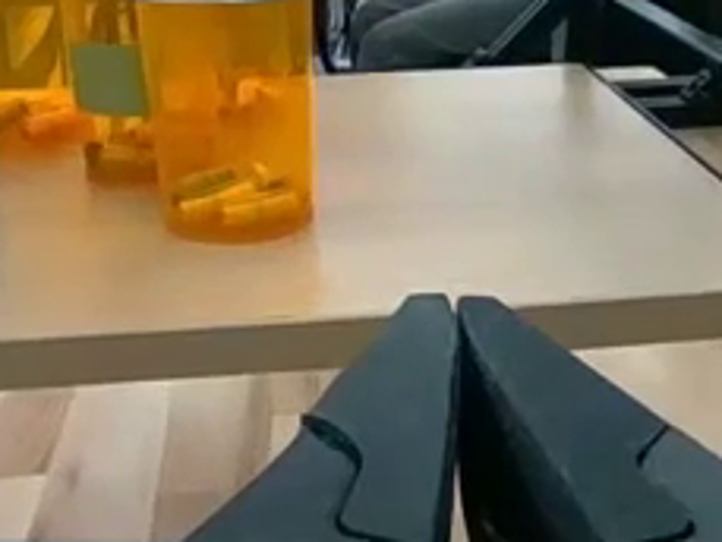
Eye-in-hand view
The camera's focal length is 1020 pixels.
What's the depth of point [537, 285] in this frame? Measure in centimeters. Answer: Roughly 22.7 centimeters.
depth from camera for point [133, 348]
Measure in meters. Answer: Its depth is about 0.215 meters.
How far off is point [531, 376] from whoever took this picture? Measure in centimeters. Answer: The depth is 8.5 centimeters.
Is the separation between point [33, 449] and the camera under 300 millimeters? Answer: No.
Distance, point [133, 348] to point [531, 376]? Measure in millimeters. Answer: ~144 millimeters
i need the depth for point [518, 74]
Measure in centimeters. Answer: It's roughly 38.3 centimeters from the lens.
